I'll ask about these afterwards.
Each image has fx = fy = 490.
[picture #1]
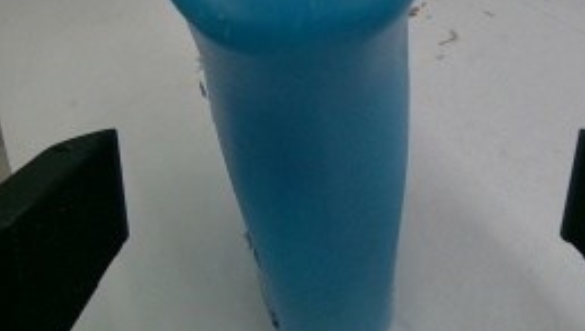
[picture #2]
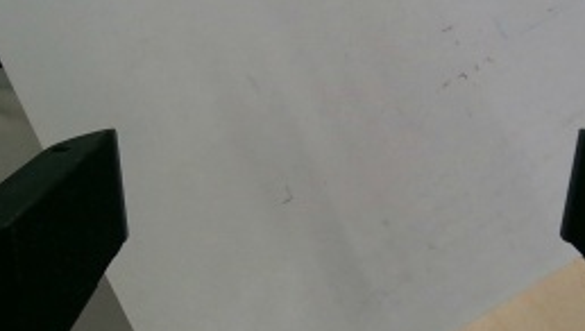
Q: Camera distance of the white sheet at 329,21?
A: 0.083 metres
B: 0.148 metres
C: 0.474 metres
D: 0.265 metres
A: D
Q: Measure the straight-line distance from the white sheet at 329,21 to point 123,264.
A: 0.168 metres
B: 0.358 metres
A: A
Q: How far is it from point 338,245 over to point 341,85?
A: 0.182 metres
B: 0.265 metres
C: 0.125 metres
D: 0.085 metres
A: D
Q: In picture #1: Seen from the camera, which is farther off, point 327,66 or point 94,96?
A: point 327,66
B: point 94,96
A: B
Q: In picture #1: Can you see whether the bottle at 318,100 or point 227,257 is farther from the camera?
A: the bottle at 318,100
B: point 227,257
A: B
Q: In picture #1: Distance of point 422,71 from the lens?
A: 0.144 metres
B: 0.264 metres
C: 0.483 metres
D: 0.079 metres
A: B
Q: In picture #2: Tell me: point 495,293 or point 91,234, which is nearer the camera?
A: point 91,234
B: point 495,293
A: A
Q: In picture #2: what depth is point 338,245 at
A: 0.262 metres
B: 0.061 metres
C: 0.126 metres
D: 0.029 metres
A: A
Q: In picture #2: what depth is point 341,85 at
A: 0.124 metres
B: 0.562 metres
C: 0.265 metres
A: C
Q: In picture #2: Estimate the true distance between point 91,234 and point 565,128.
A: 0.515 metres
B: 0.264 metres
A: B
